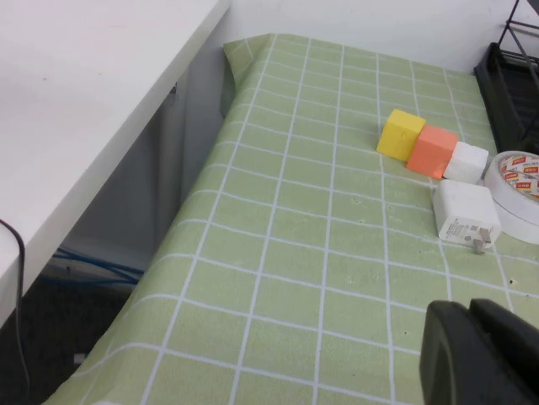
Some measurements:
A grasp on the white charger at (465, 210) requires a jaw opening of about 6.0 cm.
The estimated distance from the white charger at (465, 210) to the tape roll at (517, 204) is 5.4 cm.
